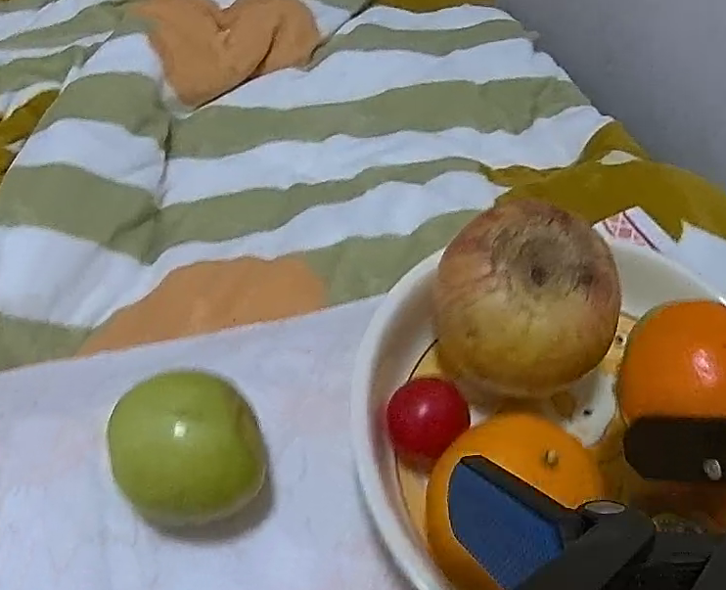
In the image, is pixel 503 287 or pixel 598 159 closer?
pixel 503 287

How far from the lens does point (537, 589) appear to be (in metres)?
0.078

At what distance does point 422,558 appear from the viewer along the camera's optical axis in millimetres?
210

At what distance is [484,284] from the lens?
0.250 m

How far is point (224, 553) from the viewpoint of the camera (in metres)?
0.234

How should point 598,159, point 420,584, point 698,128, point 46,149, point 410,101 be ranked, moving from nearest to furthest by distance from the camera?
point 420,584 → point 46,149 → point 598,159 → point 410,101 → point 698,128

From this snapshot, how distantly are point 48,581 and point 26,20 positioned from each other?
0.812m

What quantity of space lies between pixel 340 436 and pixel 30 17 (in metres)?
0.796

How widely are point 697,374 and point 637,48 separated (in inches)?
32.96

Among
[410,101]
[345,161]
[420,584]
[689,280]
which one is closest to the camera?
[420,584]

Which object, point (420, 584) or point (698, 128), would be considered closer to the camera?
point (420, 584)

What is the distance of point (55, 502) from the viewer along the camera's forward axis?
0.235 m

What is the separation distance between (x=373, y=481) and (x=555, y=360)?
76 millimetres

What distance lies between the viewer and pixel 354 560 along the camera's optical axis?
239 mm

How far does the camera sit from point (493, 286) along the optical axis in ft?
0.818

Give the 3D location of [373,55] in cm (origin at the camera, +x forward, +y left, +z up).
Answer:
(81.1, -1.8, 27.4)

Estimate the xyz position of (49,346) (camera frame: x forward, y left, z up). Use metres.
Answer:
(0.488, 0.223, -0.037)

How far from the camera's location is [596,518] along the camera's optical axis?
104mm

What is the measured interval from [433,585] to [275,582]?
0.058m

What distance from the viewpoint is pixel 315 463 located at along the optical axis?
0.263 meters

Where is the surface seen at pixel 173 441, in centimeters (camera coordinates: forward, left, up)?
(21.6, 5.7, -4.5)

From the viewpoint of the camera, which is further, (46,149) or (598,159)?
(598,159)

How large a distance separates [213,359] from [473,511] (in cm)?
19.0
